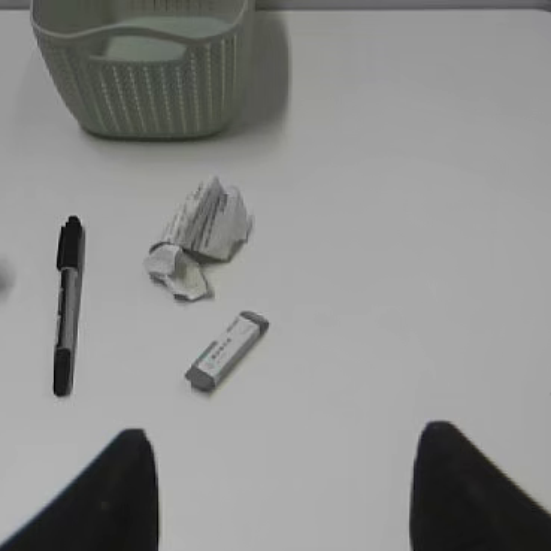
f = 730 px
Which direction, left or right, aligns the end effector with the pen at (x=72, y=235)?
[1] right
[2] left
2
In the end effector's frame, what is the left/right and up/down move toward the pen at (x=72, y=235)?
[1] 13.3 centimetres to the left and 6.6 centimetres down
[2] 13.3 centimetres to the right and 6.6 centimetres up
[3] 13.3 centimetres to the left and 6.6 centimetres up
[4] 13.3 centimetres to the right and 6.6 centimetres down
1
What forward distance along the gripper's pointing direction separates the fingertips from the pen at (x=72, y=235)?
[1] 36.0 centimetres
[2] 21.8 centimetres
1
